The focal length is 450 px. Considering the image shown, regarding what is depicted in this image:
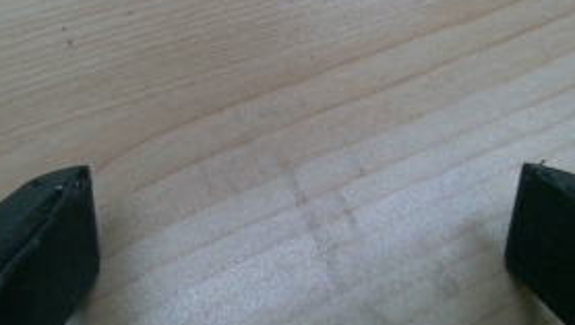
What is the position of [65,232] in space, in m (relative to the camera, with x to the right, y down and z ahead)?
(-0.037, 0.012, 0.072)

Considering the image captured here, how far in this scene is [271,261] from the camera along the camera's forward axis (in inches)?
3.88

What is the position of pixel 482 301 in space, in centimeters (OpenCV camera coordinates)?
(4.1, 2.9, 9.8)

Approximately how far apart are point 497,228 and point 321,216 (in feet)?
0.129

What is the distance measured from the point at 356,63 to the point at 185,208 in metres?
0.060

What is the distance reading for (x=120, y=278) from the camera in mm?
95

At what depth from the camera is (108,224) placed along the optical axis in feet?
0.328

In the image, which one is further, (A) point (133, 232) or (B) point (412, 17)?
(B) point (412, 17)

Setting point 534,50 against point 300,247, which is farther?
point 534,50

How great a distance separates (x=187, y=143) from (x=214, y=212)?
19 millimetres

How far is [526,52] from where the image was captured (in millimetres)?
127

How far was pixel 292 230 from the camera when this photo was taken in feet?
0.334

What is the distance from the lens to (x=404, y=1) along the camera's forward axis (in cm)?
13.4

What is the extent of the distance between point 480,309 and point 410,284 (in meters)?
0.015

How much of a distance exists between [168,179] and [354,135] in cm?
4.7

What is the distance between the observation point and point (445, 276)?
99 mm

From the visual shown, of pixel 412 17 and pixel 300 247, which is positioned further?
pixel 412 17

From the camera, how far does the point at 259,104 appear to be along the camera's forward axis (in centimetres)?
11.6

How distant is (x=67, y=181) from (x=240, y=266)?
41mm

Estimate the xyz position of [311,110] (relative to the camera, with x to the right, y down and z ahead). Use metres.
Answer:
(0.006, -0.013, 0.116)

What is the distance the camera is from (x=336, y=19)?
12.9 cm
